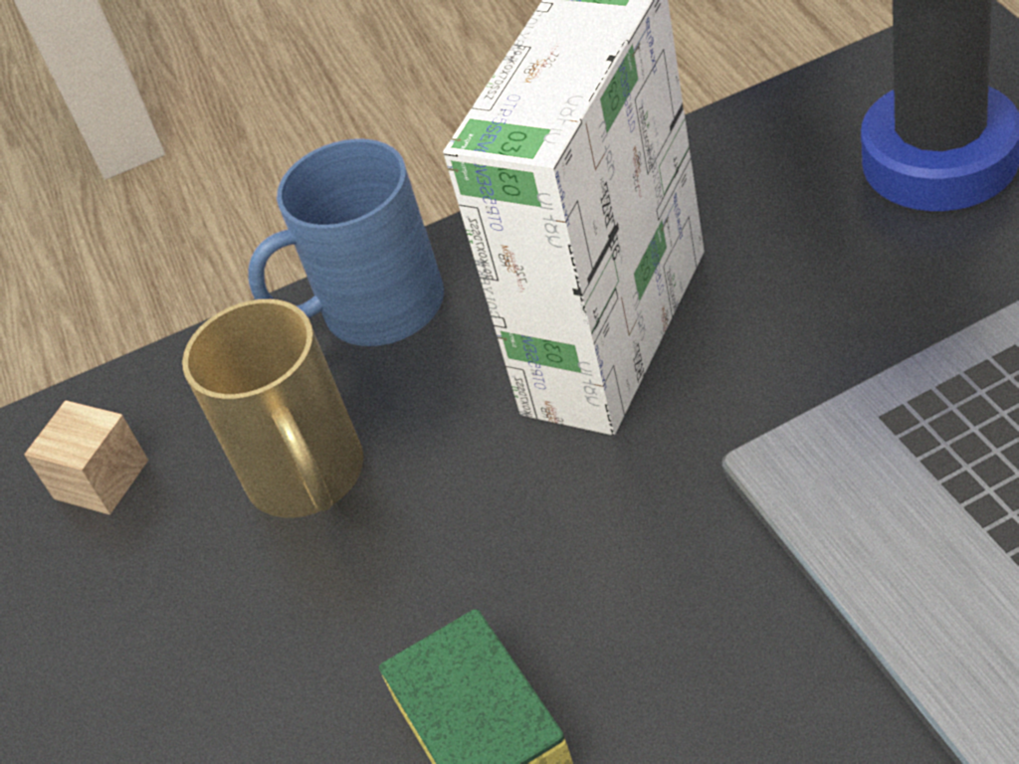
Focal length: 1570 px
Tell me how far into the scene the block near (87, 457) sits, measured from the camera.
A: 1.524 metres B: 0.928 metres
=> B
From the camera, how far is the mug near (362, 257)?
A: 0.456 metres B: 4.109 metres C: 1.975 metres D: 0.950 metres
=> D
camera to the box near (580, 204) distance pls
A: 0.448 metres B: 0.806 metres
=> B
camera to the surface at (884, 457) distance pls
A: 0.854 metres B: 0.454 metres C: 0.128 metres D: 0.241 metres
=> A
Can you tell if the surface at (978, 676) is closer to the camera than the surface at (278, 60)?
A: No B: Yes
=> B
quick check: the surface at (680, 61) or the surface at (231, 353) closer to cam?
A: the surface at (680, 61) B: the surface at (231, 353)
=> B
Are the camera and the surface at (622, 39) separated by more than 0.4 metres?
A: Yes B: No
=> A
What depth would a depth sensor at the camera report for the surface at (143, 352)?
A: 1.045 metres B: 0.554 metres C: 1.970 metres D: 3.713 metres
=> A
